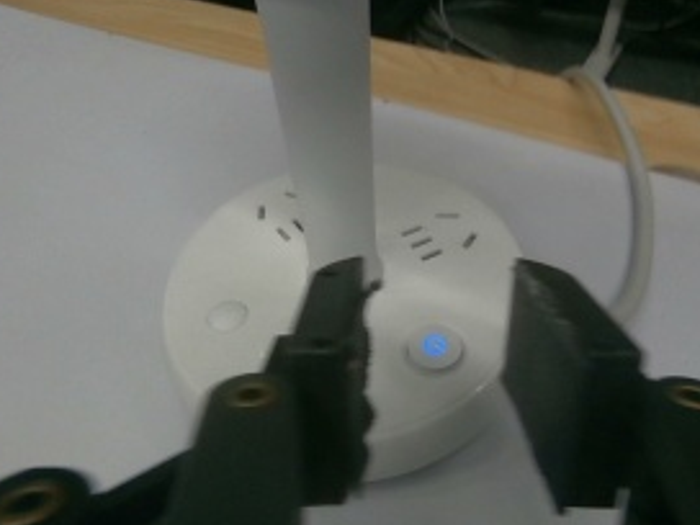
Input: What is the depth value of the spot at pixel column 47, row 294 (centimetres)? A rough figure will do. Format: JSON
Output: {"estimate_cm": 22}
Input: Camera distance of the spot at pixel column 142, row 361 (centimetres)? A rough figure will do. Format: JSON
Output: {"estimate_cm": 20}
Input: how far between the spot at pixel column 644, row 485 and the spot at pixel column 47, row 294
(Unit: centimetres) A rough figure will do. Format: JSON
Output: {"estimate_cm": 22}
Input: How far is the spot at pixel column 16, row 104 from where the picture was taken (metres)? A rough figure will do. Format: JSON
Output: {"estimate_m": 0.32}
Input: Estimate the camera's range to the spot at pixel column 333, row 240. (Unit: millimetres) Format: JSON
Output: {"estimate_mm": 157}
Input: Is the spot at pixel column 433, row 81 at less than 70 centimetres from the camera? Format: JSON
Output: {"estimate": true}
